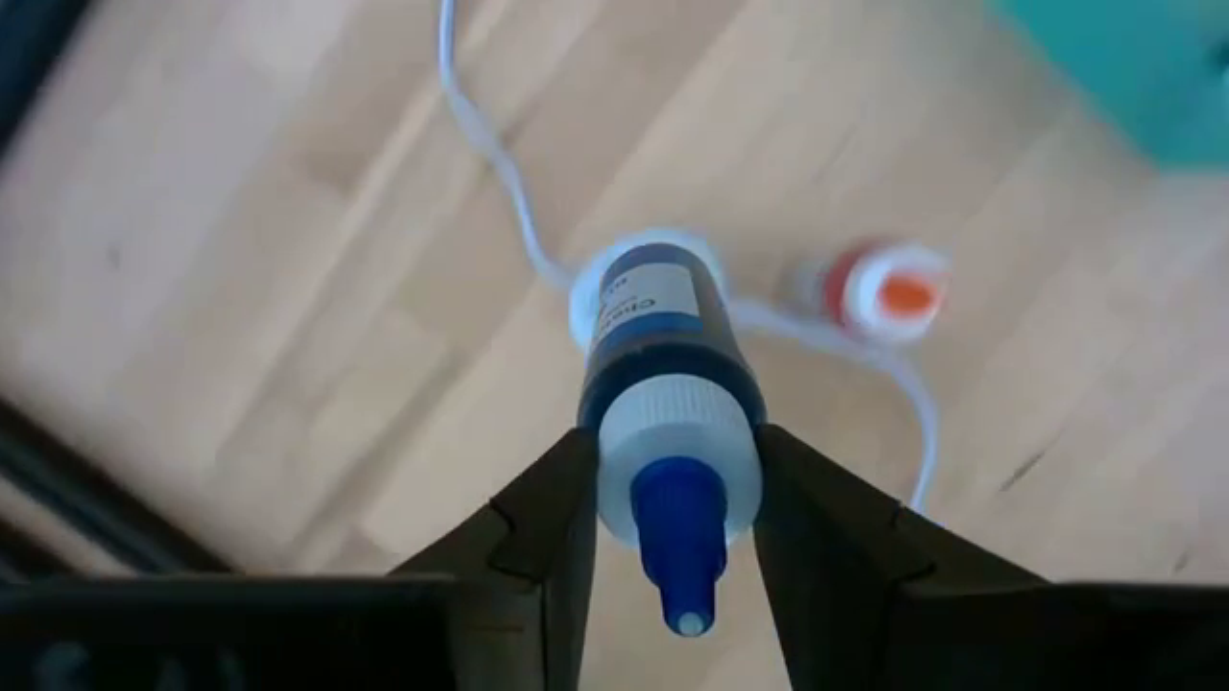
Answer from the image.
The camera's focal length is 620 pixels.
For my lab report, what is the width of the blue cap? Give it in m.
approximately 0.012 m

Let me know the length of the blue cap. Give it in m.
approximately 0.024 m

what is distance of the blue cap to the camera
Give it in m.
approximately 0.089 m

